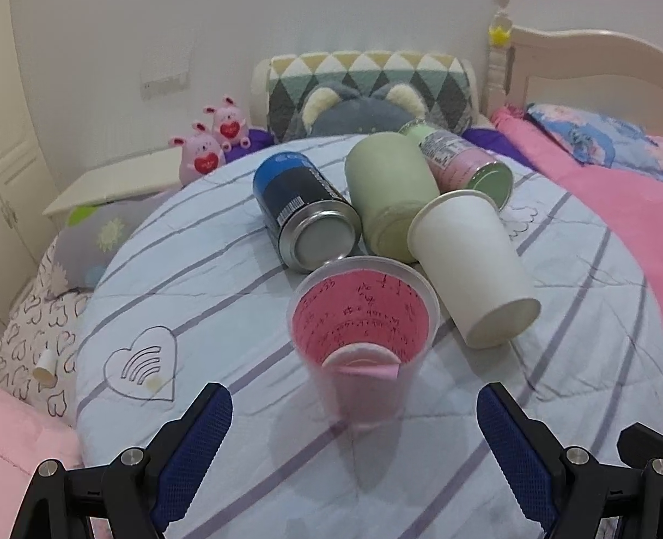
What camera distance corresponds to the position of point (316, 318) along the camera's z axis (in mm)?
167

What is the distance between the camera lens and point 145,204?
971mm

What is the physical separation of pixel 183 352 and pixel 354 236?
14.8 centimetres

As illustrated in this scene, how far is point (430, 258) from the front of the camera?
0.21 meters

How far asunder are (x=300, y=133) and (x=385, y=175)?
800mm

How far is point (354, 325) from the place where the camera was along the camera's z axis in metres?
0.19

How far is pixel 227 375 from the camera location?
193 mm

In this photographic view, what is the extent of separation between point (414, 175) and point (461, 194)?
50mm

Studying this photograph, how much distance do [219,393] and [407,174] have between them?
210mm

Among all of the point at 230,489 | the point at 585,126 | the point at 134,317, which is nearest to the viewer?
the point at 230,489

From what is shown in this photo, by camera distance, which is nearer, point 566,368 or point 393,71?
point 566,368

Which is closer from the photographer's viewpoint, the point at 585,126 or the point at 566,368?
the point at 566,368

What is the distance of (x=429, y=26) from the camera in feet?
3.04

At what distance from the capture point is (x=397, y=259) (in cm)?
25.7

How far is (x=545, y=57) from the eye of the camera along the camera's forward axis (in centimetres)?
88.2

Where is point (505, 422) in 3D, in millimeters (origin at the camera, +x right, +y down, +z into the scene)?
(51, 44, 81)

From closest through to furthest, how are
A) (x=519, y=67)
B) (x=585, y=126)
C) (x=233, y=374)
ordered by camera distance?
1. (x=233, y=374)
2. (x=585, y=126)
3. (x=519, y=67)

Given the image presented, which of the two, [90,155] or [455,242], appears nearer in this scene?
[455,242]

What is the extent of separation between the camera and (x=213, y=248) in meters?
0.29

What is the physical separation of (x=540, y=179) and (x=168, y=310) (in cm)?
44.5

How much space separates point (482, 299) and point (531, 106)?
4.079 ft

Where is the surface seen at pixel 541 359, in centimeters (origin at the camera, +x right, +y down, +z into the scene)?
(13.5, 5.6, 18.0)

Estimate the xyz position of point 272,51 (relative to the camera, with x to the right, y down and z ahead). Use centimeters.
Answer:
(-22.9, -80.7, 104.2)
